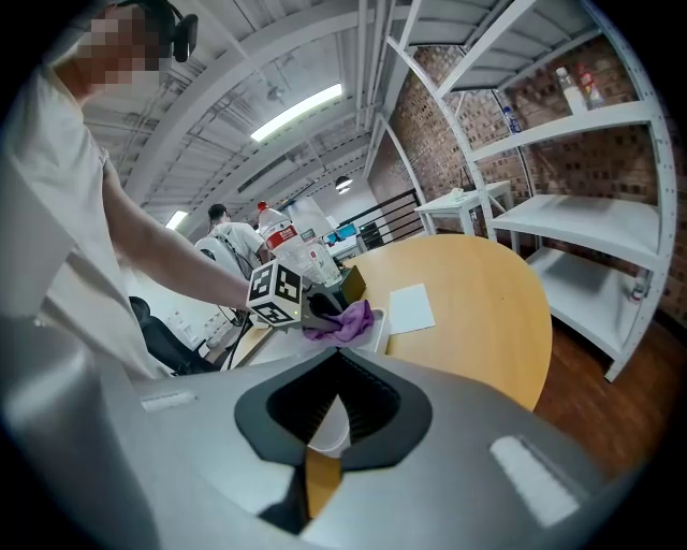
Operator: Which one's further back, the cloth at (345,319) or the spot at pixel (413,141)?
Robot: The spot at pixel (413,141)
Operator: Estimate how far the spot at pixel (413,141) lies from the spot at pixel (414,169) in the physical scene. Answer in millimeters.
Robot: About 552 mm
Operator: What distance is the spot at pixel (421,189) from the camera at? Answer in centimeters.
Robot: About 273.2 cm
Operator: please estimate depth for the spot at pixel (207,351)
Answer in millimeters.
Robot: About 2710 mm
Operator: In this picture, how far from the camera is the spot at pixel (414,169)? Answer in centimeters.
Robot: About 256.4 cm
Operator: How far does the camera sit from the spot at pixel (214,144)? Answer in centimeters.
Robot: About 166.0 cm
